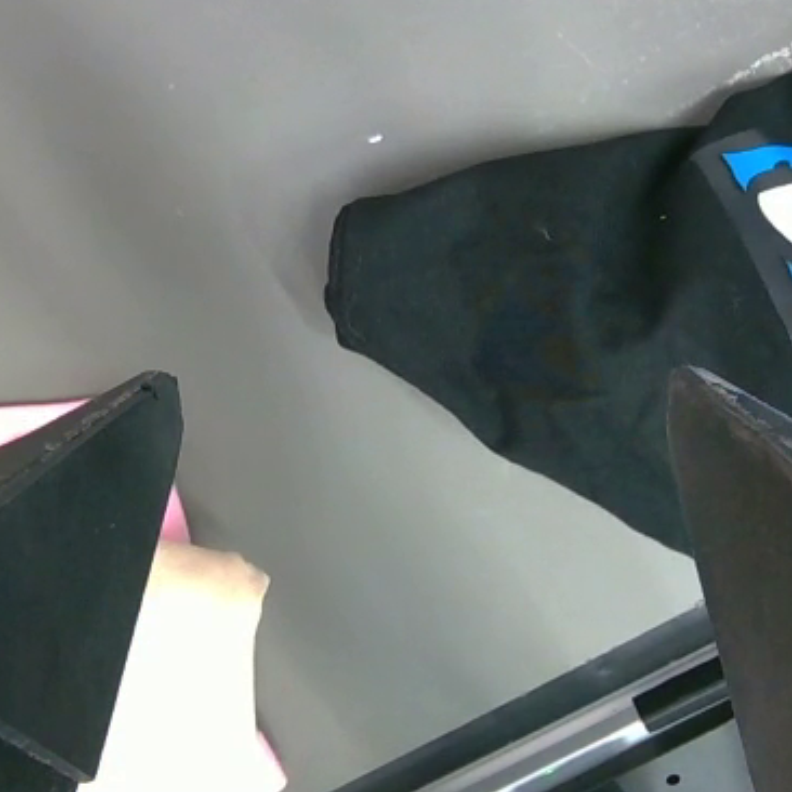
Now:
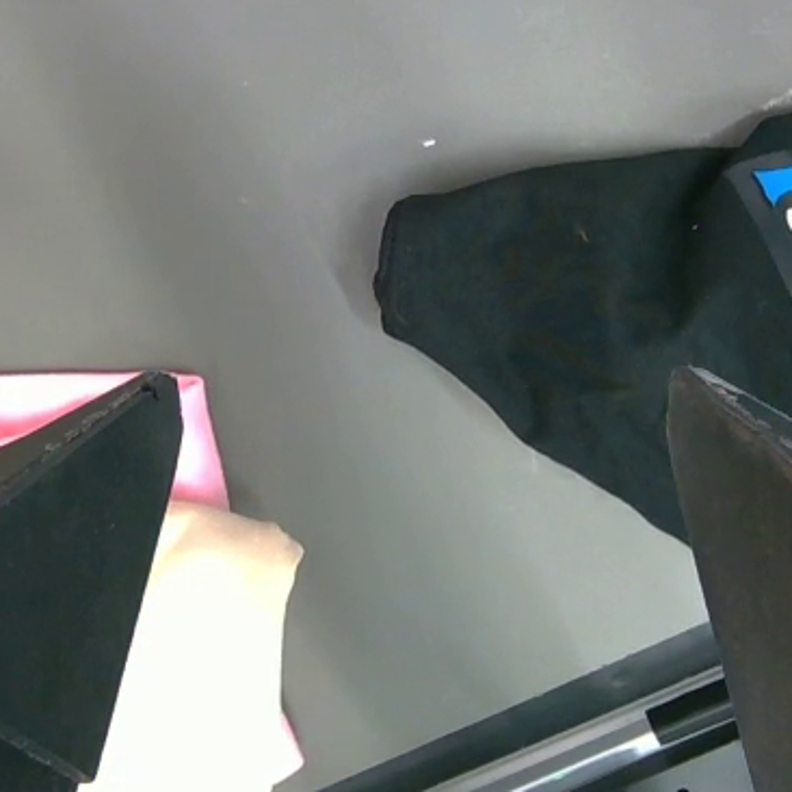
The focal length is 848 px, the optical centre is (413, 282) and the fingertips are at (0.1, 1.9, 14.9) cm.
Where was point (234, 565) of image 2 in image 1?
[197, 603]
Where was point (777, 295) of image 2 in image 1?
[752, 287]
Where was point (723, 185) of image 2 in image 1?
[691, 169]
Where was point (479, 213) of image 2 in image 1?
[433, 214]
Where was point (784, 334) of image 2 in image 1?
[761, 328]
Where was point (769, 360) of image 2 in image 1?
[746, 357]
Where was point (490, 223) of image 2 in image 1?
[445, 225]
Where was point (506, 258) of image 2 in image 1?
[465, 261]
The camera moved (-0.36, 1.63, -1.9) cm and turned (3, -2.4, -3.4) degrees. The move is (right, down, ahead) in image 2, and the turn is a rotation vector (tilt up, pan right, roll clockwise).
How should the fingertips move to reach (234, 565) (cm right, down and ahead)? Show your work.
Match in image 1: (197, 603)
Lens distortion: small
Corrected for the turn = (197, 603) rotated by (-3, 2.4, 3.4) degrees = (210, 639)
Parallax in y = 639 − 565 = 74 px
Pixels from centre = 639 − 282 = 357 px
Depth = (focal length × move down − pixels from centre × move ahead) / parallax = (848 × 1.63 − 357 × (-1.9)) / 74 = (1382.24 − (-678.3)) / 74 = 2060.54 / 74 = 27.8 cm
Right of the camera = (x − centre x) × depth / focal length = (234 − 413) × 27.8 / 848 = -5.9 cm
Down from the camera = (y − centre y) × depth / focal length = (565 − 282) × 27.8 / 848 = 9.3 cm
From the fingertips = (right, down, depth) − fingertips = (-5.9, 9.3, 27.8) − (0.1, 1.9, 14.9) = (-6.0, 7.4, 12.9) cm
Is that point where the fingertips would close? no
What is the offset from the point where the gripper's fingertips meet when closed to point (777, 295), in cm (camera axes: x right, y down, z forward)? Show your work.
Match in image 1: (752, 287)
Lens distortion: small
Corrected for the turn = (752, 287) rotated by (-3, 2.4, 3.4) degrees = (793, 354)
Parallax in y = 354 − 295 = 59 px
Pixels from centre = 354 − 282 = 72 px
Depth = (focal length × move down − pixels from centre × move ahead) / parallax = (848 × 1.63 − 72 × (-1.9)) / 59 = (1382.24 − (-136.8)) / 59 = 1519.04 / 59 = 25.7 cm
Right of the camera = (x − centre x) × depth / focal length = (777 − 413) × 25.7 / 848 = 11.0 cm
Down from the camera = (y − centre y) × depth / focal length = (295 − 282) × 25.7 / 848 = 0.4 cm
From the fingertips = (right, down, depth) − fingertips = (11.0, 0.4, 25.7) − (0.1, 1.9, 14.9) = (10.9, -1.5, 10.8) cm
Is that point where the fingertips would close? no
